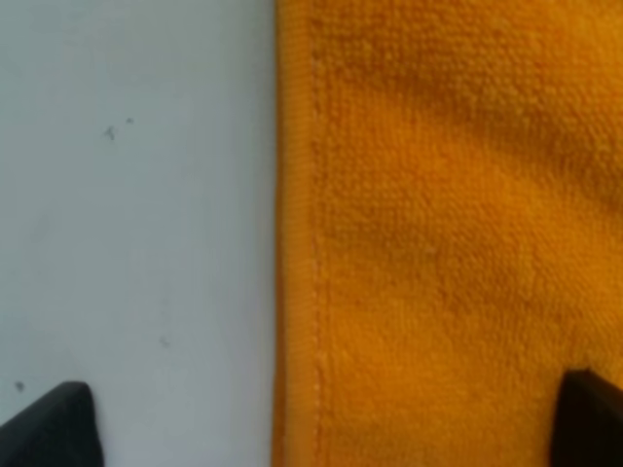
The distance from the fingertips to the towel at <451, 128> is 5.6 cm.
